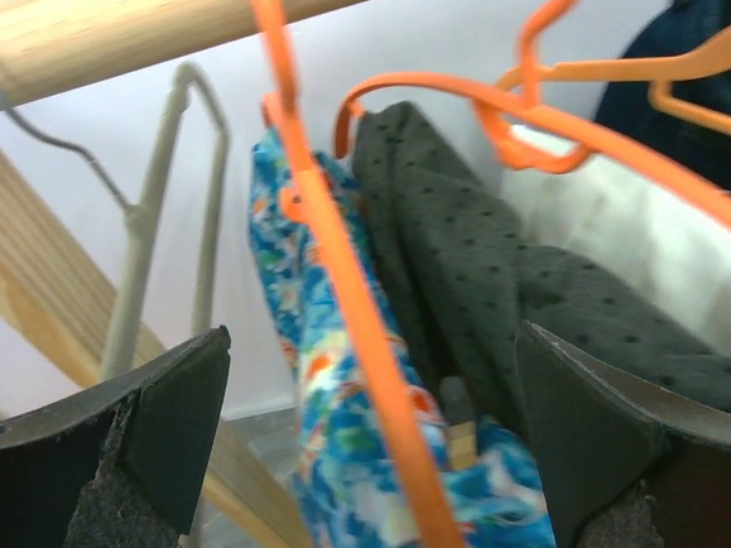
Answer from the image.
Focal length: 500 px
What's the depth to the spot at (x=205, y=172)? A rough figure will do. 18 inches
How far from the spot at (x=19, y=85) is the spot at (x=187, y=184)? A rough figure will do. 12 inches
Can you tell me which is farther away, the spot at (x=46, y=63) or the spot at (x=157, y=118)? the spot at (x=157, y=118)
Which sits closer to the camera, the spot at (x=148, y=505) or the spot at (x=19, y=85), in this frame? the spot at (x=148, y=505)
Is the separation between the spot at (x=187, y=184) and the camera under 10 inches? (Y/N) N
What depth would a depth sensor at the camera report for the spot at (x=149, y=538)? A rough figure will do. 4 inches
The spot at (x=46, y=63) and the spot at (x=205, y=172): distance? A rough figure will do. 12 inches
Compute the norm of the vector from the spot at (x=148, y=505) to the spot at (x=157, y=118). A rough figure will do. 15 inches
